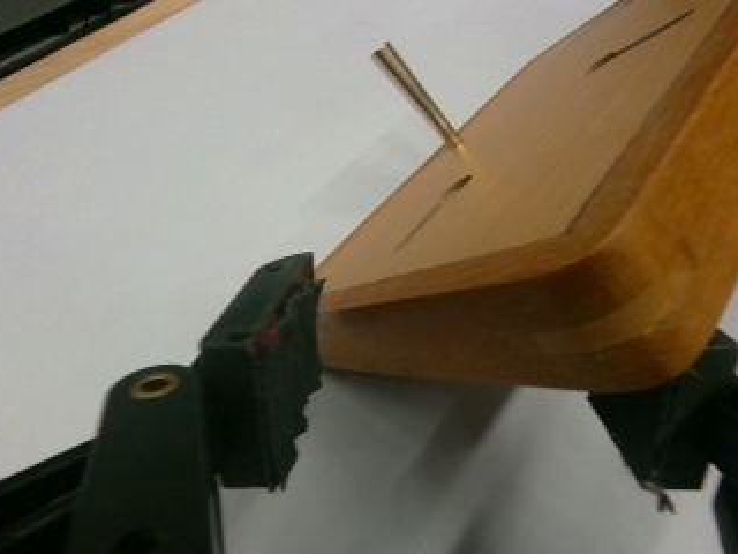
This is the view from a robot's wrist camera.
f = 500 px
I want the one farther from the camera, the point at 732,105 or the point at 91,151.

The point at 91,151.

Compute the depth of the point at 130,201 in camera coordinates. A rough figure will do.

22 cm.

How far is the point at 199,467 from me, looking through this camera? A rough figure will do.

6 cm.

which one closer to camera, the point at 277,165 or the point at 257,444?

The point at 257,444.

How far does the camera sit from the point at 125,391? A rough figure will do.

7 cm.

Based on this photo, what's the distance between the point at 130,201 and the point at 732,105? A rough figure will do.

22 cm.

